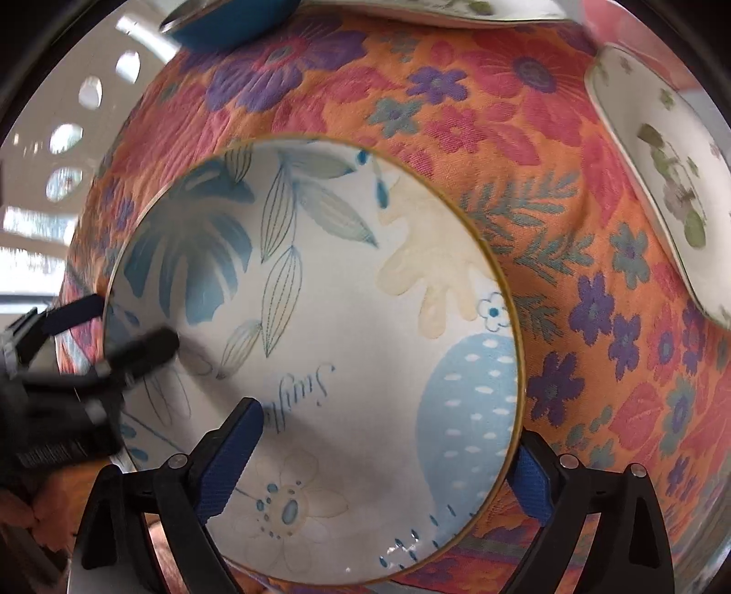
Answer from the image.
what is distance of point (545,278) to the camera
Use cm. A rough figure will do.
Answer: 11 cm
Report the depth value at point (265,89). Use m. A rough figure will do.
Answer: 0.15 m
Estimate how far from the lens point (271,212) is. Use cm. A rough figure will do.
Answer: 11 cm
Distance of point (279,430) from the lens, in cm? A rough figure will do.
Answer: 11 cm
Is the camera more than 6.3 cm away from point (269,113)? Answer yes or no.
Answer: Yes
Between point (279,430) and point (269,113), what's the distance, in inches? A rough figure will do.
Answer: 7 in
